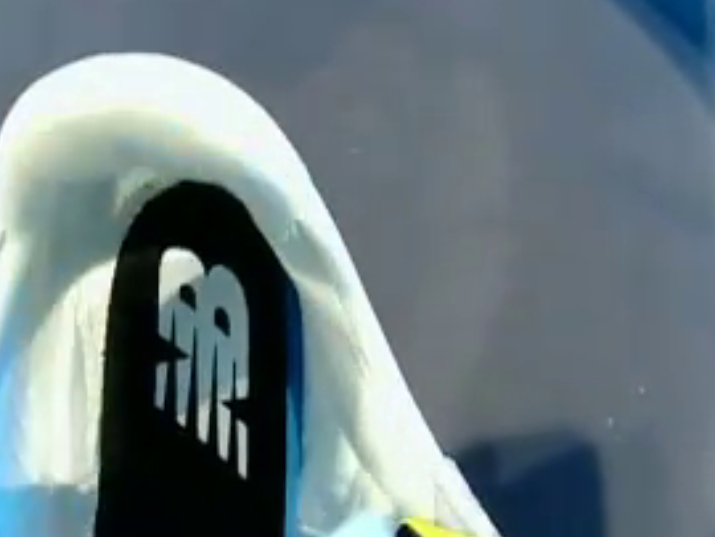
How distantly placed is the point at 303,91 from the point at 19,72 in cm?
12.0

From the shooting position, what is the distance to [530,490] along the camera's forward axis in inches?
7.74

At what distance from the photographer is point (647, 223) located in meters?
0.23

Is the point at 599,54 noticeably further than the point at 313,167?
Yes

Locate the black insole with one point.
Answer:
[197,384]

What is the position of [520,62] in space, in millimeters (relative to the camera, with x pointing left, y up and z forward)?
(-80, 94, 240)

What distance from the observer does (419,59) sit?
229 millimetres

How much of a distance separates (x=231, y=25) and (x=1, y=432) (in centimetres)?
18.5

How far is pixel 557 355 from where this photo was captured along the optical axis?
21.0 cm

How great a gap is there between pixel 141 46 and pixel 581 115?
0.641ft

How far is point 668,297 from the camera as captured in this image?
8.99 inches

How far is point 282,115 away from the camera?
210 mm

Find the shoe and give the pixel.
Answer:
(149, 199)

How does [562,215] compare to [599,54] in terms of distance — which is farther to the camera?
[599,54]

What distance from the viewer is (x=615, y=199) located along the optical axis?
0.23m

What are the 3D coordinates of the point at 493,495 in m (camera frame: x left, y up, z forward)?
(-0.055, -0.081, 0.193)

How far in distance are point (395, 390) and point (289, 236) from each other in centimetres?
3.5

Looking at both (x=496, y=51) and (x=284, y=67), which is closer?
(x=284, y=67)

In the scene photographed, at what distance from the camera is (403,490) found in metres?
0.10
